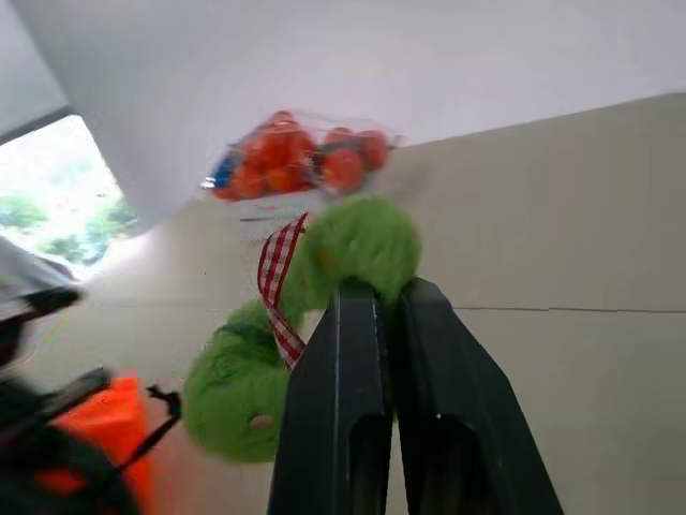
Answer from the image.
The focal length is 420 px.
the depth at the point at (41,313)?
About 22.3 centimeters from the camera.
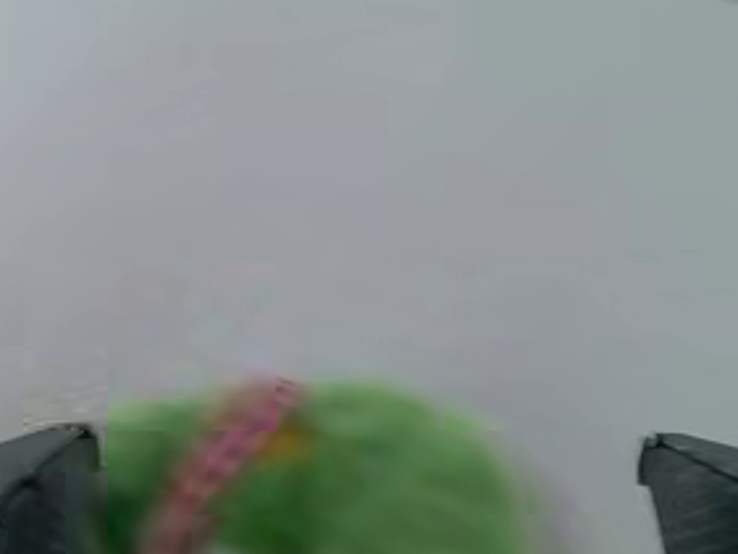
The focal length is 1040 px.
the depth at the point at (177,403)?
About 13.5 centimeters from the camera.
